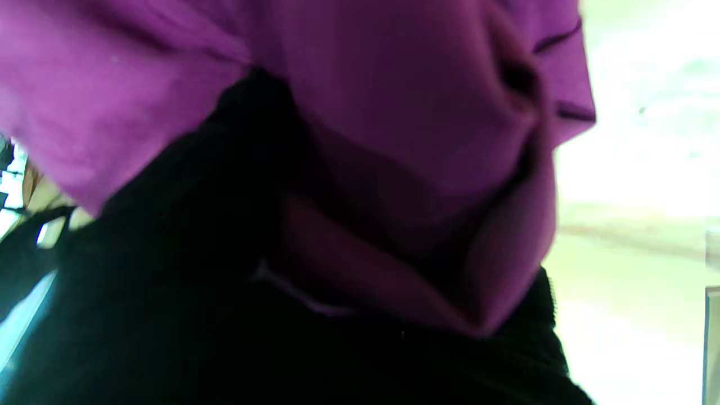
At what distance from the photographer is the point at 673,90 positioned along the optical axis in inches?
3.44

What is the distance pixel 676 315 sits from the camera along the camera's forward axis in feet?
1.26

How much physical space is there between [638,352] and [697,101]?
18.38 inches

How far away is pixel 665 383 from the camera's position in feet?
1.24

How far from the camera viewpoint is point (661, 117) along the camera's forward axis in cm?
10.0

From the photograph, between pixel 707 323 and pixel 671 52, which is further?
pixel 707 323

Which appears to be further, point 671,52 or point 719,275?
point 719,275

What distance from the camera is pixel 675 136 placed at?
108mm

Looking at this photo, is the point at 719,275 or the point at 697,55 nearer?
the point at 697,55

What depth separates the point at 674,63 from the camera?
7.9cm

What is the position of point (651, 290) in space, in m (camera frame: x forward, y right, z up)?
(0.402, 0.382, -0.123)

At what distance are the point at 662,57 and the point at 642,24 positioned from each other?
1.4 cm

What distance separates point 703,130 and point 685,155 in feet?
0.07

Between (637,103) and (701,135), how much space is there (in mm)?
30

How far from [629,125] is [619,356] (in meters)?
0.46

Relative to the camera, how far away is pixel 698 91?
0.09 m

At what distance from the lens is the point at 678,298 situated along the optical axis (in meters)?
0.39

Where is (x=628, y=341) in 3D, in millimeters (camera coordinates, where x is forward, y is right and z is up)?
(404, 354, -191)

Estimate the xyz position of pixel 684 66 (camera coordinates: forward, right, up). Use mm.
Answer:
(79, 85, 35)

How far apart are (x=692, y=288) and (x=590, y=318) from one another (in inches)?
4.77

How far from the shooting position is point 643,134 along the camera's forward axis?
0.365ft
